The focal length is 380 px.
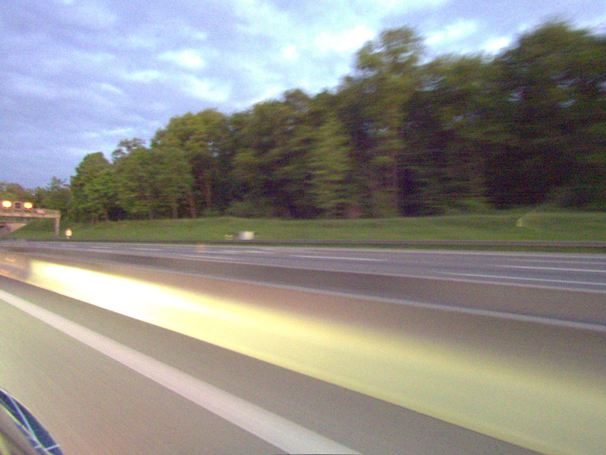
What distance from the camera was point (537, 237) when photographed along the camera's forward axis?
85.3ft

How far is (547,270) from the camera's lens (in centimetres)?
1315

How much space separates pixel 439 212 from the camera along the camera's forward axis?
42.9 meters

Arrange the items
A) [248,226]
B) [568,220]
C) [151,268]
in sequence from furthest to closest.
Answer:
1. [248,226]
2. [568,220]
3. [151,268]

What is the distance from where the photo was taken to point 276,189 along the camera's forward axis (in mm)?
71283

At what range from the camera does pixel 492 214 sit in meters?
37.3

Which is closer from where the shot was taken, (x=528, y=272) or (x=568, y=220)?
(x=528, y=272)

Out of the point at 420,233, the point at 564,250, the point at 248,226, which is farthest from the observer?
the point at 248,226

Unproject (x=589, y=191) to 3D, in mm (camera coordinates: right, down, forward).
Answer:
(26672, -3235, 33895)

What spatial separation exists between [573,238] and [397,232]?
13983mm

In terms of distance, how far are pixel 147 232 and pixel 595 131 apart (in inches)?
2564

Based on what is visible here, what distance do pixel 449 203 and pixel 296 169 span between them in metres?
19.7

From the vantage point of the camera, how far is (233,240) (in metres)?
49.9

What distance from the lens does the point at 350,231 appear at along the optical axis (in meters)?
39.4

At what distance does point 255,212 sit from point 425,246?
36870 millimetres

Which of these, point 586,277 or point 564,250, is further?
point 564,250

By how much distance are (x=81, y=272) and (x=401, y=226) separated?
31.3 m

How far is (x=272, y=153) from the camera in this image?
170ft

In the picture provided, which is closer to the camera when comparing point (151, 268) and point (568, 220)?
point (151, 268)

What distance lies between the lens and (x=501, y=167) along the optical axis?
44.8 meters

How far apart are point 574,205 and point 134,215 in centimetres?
7623

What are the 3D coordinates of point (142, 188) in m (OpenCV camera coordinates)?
(-29.71, -7.13, 71.82)

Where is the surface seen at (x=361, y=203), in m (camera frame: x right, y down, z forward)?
(8.20, -3.31, 52.42)
